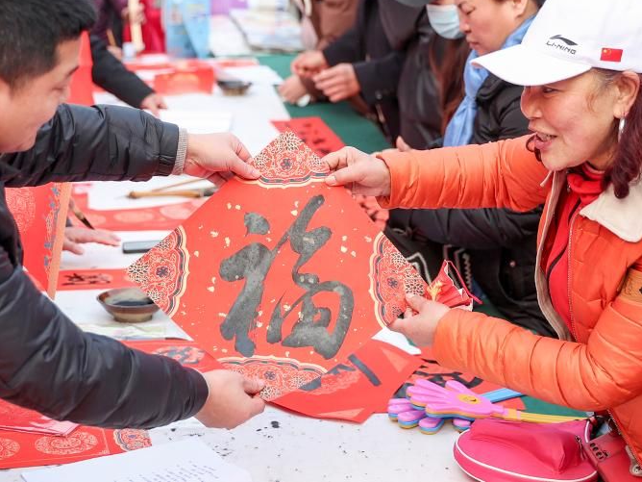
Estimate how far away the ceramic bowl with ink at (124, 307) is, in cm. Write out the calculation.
Opposite edges: (101, 305), (157, 305)
Actual size ~ 12.1 cm
Size in pixels = 157 - 101 = 56 px
Focal length ~ 1010 px
Distance from the camera = focal length * actual size / size in pixels = 1010 * 12.1 / 56 = 218.2 cm
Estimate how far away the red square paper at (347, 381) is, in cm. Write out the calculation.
Opposite edges: (270, 402), (422, 360)
Actual size ~ 30.0 cm
Size in pixels = sqrt((422 - 270)**2 + (402 - 360)**2) = 158 px
Distance from the camera = focal length * actual size / size in pixels = 1010 * 30.0 / 158 = 191.8 cm
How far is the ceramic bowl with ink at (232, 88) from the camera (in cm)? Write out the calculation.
Opposite edges: (217, 84), (251, 84)
Actual size ~ 13.8 cm
Size in pixels = 251 - 217 = 34 px
Distance from the camera = focal length * actual size / size in pixels = 1010 * 13.8 / 34 = 409.9 cm
